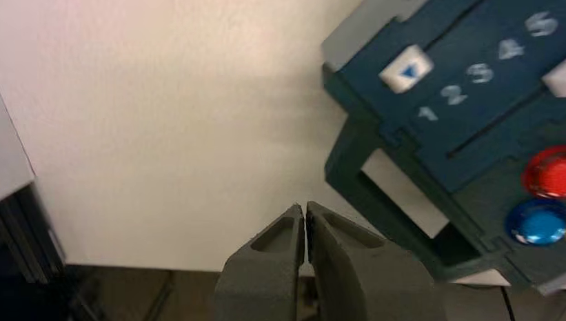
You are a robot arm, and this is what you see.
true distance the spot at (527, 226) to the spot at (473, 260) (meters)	0.04
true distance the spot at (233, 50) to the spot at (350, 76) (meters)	0.13
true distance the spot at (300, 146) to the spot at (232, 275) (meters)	0.20
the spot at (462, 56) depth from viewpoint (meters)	0.14
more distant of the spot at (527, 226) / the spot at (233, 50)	spot at (233, 50)
